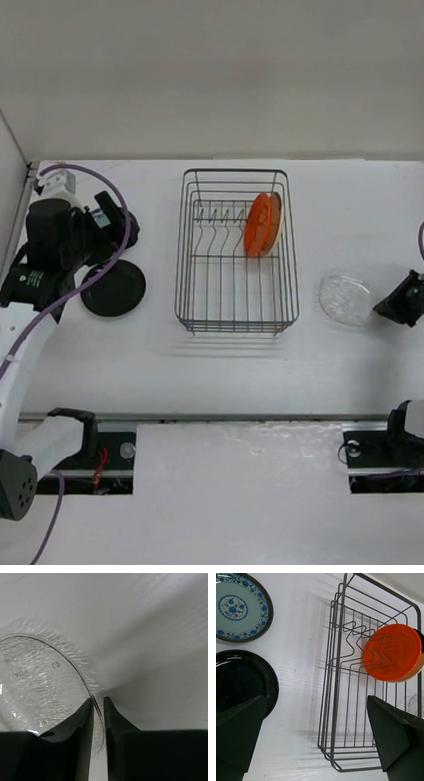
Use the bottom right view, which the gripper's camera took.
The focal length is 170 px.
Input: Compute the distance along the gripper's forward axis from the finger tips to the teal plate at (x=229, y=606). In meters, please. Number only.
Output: 0.246
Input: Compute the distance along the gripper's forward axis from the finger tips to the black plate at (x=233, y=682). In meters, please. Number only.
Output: 0.122
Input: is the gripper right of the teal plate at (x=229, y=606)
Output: yes
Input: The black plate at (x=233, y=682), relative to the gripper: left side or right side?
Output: left
